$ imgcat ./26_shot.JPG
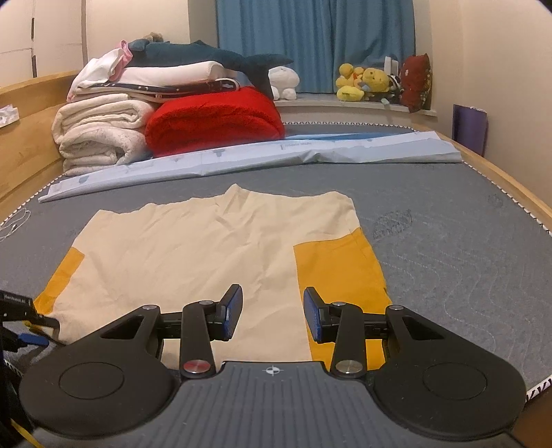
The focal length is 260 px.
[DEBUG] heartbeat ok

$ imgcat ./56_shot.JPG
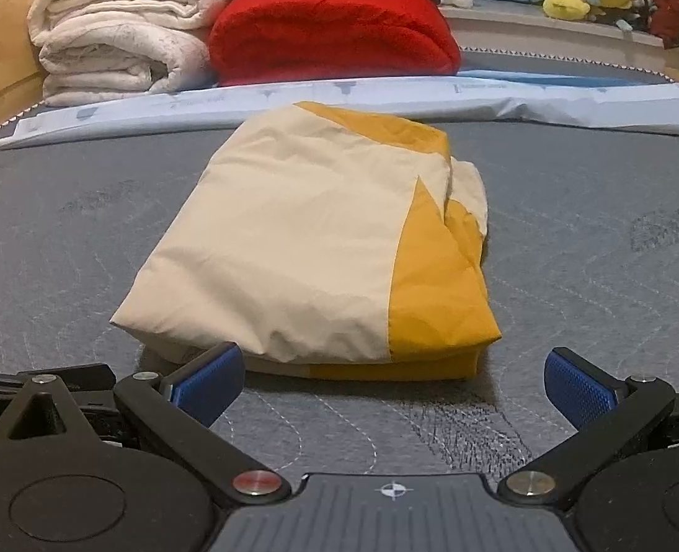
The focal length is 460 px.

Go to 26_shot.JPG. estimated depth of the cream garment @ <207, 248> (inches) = 15.2
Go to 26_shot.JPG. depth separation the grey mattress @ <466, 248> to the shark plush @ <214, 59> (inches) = 21.7
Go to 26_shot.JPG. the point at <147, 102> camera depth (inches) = 39.1
